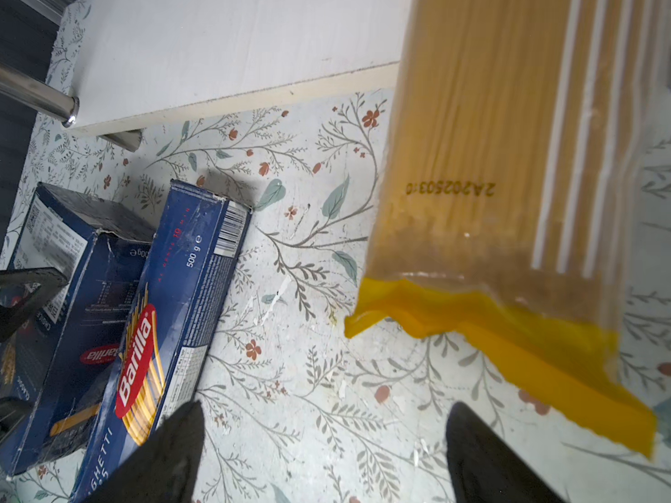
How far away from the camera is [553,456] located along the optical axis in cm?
14.8

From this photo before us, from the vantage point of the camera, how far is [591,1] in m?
0.083

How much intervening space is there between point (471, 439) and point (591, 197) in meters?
0.067

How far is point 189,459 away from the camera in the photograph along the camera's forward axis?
79 millimetres

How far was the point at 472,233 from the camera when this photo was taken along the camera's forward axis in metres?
0.088

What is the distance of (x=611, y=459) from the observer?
13.9 centimetres

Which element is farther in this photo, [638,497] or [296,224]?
[296,224]

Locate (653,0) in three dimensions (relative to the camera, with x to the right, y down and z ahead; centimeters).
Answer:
(8.2, -6.0, 8.0)

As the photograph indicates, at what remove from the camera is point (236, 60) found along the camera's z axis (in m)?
0.194

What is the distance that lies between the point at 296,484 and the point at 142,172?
12.91 inches

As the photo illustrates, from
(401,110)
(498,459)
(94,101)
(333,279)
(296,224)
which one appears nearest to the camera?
(498,459)

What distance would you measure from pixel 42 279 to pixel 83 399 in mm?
108

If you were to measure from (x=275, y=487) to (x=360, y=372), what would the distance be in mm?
96

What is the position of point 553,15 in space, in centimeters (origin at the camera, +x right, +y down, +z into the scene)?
(6.0, -6.1, 8.6)

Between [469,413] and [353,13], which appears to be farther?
[353,13]

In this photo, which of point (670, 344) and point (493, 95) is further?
point (670, 344)

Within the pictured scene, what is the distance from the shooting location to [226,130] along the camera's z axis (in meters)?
0.285

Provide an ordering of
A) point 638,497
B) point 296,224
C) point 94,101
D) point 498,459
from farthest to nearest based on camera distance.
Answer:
point 94,101
point 296,224
point 638,497
point 498,459

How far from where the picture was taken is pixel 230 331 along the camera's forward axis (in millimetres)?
245

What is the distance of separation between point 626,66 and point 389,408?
17.1 cm

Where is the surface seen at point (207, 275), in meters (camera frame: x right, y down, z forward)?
(-0.097, 0.017, 0.227)

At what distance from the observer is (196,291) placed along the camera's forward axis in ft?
0.738

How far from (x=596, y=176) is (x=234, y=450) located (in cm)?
25.5
